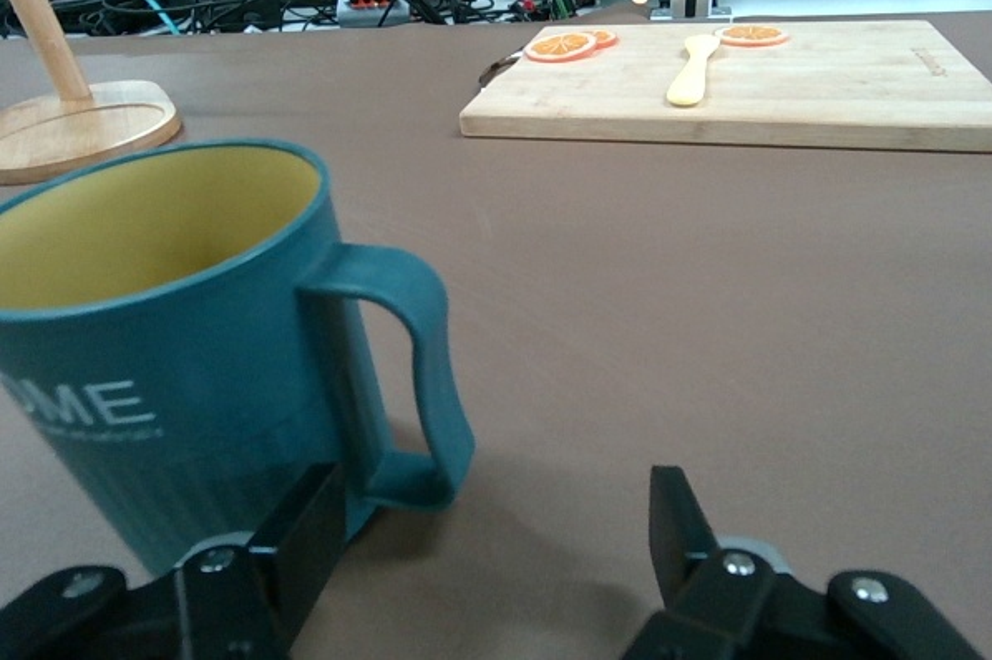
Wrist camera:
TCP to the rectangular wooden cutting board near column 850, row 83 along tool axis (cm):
27
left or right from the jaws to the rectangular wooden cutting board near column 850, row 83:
right
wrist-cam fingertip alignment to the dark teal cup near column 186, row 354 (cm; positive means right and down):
[-6, -5]
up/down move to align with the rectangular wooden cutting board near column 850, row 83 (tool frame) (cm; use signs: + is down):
-16
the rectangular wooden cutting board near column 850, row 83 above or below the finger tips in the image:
above
